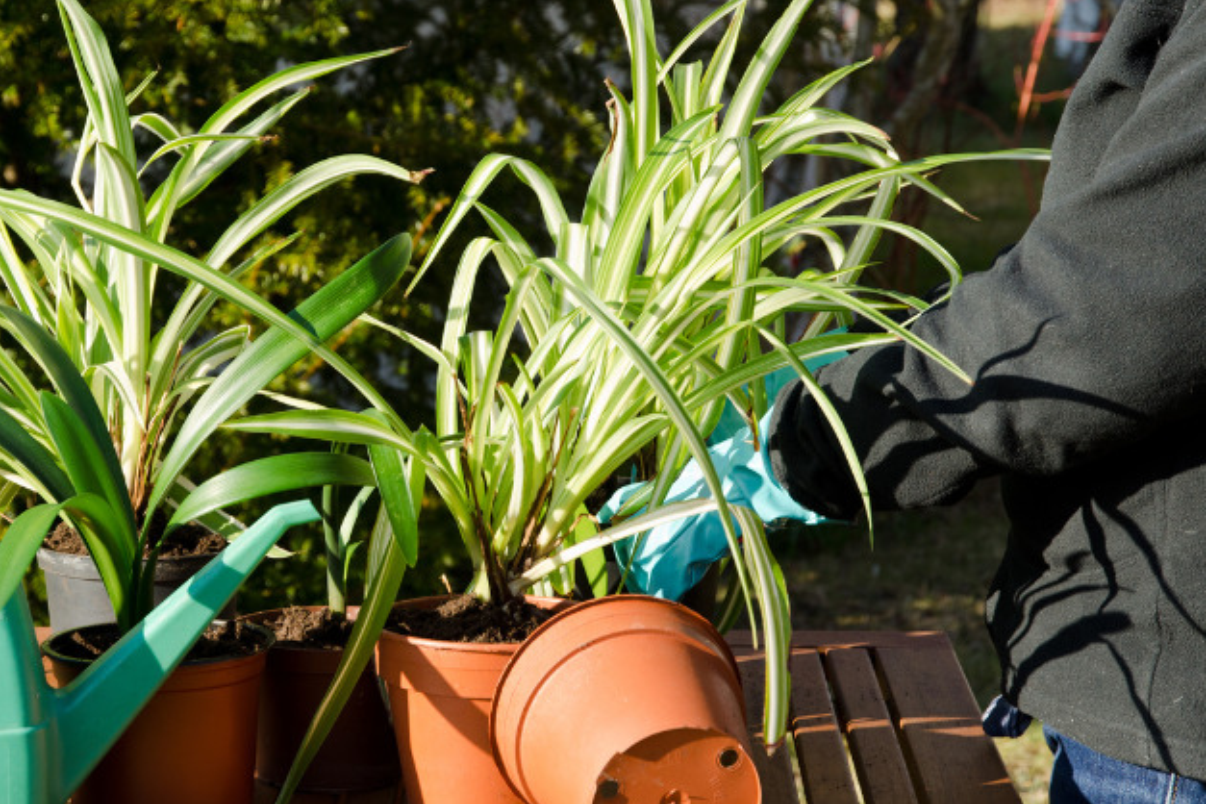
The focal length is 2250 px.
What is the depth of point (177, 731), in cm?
121.2
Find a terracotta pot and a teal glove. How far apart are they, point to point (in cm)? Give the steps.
Terracotta pot: at (633, 737), depth ≈ 112.7 cm
Teal glove: at (704, 529), depth ≈ 130.9 cm
Gap in the image plane ≈ 11.3 cm
Depth gap = 130.9 - 112.7 = 18.2 cm
Total distance = sqrt(gap in the image plane^2 + depth gap^2) = sqrt(11.3^2 + 18.2^2) = 21.4 cm
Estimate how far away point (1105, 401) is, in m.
1.109
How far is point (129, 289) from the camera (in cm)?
131.0
